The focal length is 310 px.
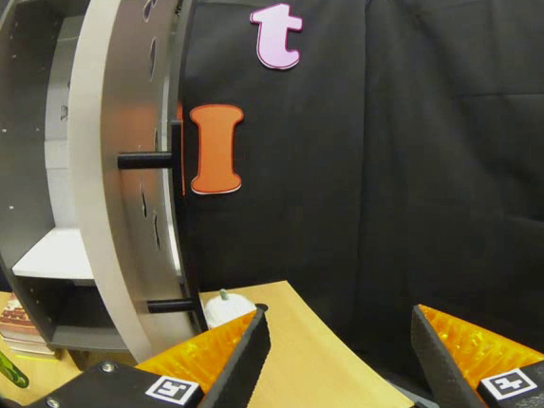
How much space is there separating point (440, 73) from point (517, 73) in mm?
292

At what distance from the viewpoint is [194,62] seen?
35.09 inches

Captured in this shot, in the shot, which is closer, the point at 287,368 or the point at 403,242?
the point at 287,368

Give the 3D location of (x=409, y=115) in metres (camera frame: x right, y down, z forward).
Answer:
(0.487, -0.360, 0.964)

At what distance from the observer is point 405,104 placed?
3.186ft

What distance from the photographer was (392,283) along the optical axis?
111.3 cm

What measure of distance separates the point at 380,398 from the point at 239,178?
861 mm

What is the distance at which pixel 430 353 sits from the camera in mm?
100

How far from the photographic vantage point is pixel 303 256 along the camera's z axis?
1.204 meters

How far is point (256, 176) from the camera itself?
3.510 ft

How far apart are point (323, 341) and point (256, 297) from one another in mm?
324

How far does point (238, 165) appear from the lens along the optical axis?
1.036 metres

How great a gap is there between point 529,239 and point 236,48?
1.147m

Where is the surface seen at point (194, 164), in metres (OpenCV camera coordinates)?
(-0.261, -0.141, 0.979)

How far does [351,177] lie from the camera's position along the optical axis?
3.943 feet

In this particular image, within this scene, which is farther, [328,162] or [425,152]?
[328,162]

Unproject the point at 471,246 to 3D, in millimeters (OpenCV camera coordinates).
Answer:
(594, 164, 774)

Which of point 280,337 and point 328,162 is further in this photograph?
point 328,162

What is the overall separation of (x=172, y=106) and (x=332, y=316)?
1.267 meters

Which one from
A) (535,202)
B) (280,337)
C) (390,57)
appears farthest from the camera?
(390,57)

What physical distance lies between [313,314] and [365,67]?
3.657 ft

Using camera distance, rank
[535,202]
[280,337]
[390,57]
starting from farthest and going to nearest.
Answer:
[390,57], [280,337], [535,202]

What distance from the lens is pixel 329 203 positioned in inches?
46.89
